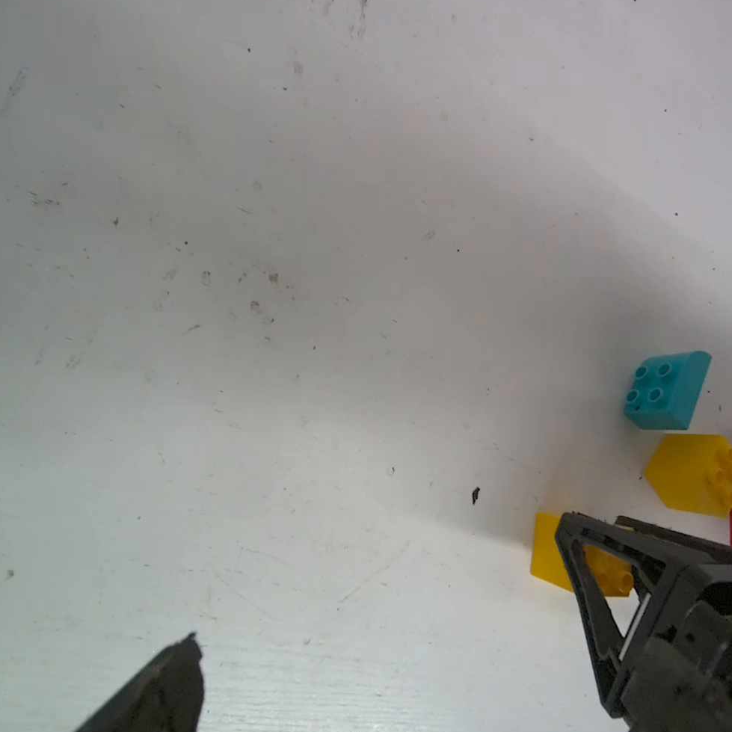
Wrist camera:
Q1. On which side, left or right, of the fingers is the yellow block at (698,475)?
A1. Right.

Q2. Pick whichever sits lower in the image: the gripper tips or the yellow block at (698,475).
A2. The gripper tips.

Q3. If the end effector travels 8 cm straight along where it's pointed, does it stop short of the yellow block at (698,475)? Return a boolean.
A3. True

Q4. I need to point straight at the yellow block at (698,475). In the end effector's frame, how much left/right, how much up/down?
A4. Right: 15.8 cm; down: 8.4 cm.

